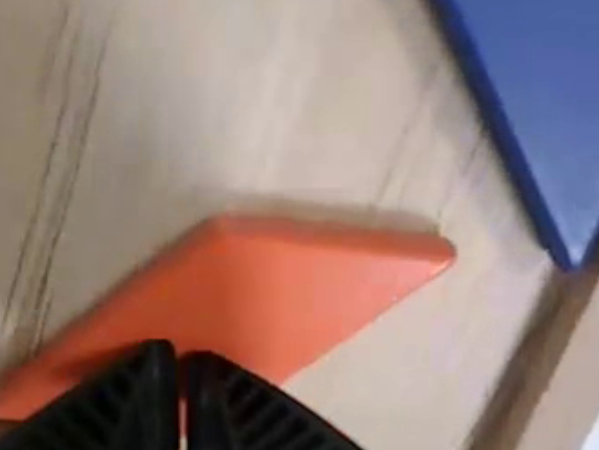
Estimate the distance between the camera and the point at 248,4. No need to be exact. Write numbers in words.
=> One hundred twenty-one millimetres
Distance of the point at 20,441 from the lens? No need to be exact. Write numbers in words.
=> One hundred millimetres
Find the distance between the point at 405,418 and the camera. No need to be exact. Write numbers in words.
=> One hundred forty-five millimetres
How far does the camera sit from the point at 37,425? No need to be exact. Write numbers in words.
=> One hundred three millimetres
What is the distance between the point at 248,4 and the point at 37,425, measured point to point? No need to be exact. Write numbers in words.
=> Sixty-six millimetres
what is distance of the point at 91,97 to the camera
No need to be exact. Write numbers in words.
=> One hundred twenty-three millimetres
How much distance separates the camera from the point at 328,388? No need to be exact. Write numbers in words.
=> One hundred forty-two millimetres
